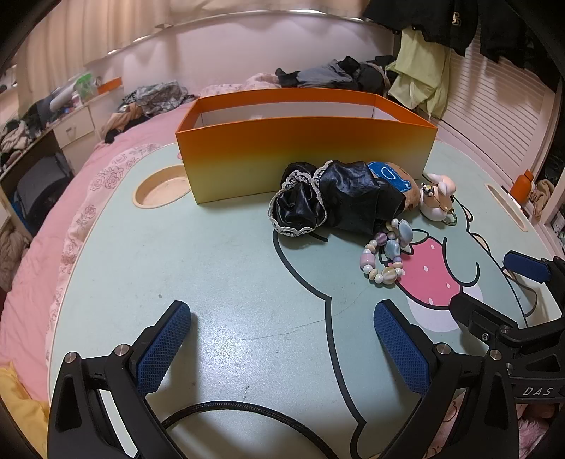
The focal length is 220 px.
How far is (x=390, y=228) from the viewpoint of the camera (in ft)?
0.422

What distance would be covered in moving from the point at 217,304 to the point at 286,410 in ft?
0.226

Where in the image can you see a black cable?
(245, 406)

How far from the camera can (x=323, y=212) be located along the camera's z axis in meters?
0.137

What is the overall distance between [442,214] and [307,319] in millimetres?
141

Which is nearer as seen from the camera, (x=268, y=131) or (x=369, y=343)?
(x=369, y=343)

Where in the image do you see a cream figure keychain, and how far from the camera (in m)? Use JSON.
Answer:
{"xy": [438, 201], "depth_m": 0.143}

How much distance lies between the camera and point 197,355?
9.6cm

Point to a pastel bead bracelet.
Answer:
(387, 251)

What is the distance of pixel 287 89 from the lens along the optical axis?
217mm

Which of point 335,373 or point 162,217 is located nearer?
point 335,373

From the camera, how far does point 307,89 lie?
22.1cm

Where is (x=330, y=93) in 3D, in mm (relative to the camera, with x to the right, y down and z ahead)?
(61, -187, 228)

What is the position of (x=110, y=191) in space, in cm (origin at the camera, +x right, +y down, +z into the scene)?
(-27.0, -7.7, 25.8)

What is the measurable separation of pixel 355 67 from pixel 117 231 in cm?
128.7

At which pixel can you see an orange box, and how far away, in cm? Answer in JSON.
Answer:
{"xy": [304, 141], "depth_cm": 15.0}

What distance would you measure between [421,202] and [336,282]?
109 millimetres

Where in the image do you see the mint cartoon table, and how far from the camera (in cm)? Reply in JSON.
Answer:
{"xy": [212, 268], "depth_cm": 13.2}

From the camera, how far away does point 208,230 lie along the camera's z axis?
0.508 ft

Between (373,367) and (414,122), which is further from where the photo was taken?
(414,122)

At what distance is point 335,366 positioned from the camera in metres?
0.093

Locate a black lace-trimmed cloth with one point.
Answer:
(332, 201)

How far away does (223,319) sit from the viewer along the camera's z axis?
4.34 inches
